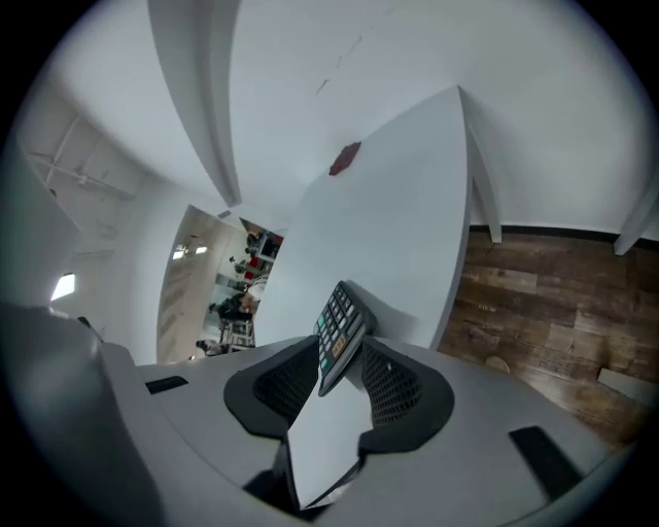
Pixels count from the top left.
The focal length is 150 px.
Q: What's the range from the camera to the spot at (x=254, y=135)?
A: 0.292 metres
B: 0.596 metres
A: B
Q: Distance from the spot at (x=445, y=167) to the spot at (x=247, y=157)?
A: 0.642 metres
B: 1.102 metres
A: B
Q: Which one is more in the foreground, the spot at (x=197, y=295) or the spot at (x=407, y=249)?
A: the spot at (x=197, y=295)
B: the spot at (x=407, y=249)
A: B
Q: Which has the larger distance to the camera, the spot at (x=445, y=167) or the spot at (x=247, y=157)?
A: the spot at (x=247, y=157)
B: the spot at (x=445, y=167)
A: A
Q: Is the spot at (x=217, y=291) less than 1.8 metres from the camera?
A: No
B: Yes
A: A
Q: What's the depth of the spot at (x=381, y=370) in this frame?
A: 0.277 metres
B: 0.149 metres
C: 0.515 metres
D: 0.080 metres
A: D
